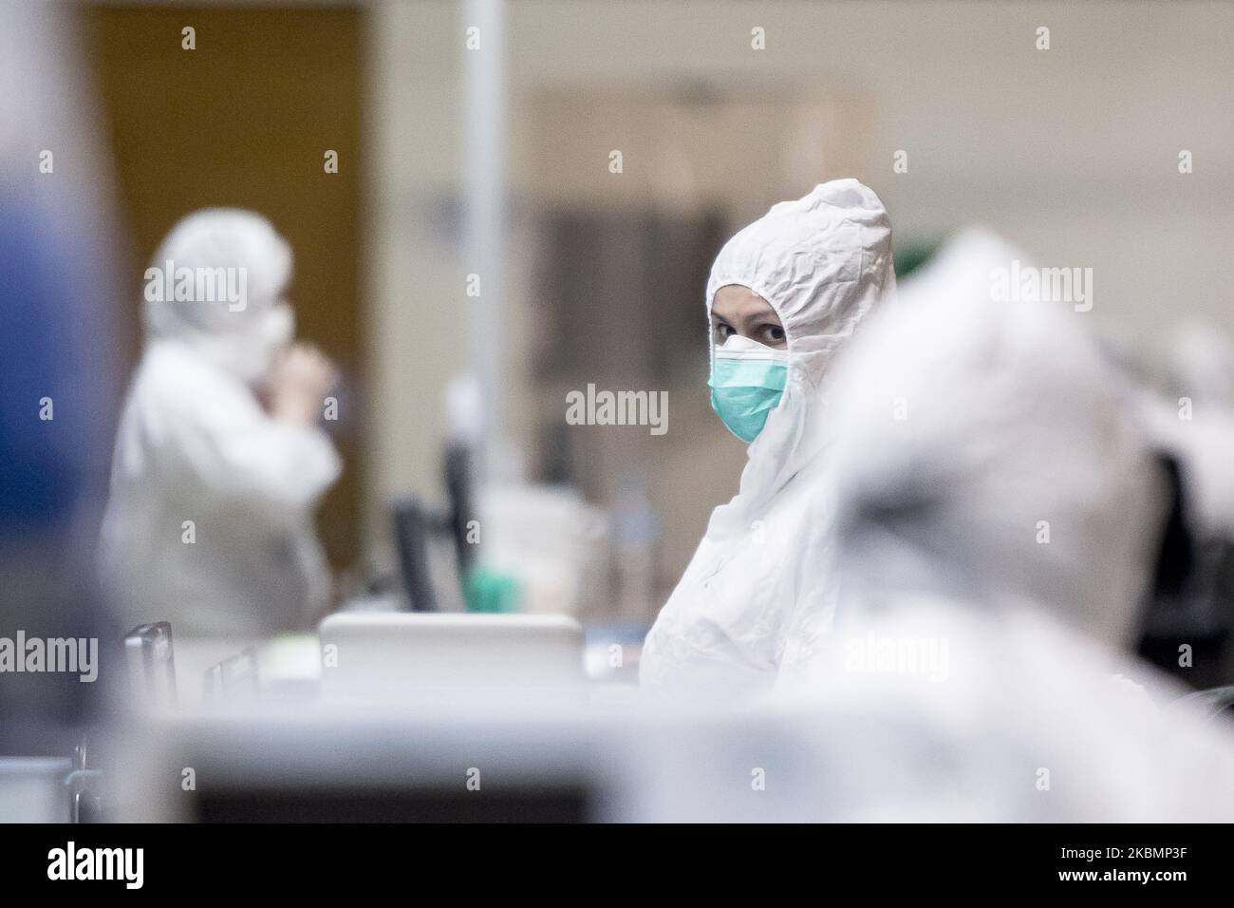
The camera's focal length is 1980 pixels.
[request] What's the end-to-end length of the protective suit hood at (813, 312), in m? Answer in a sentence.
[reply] It measures roughly 0.38 m.
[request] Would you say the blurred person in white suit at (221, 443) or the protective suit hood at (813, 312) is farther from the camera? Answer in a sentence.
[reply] My answer is the blurred person in white suit.
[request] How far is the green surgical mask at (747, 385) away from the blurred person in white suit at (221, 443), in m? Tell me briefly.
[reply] approx 1.11 m
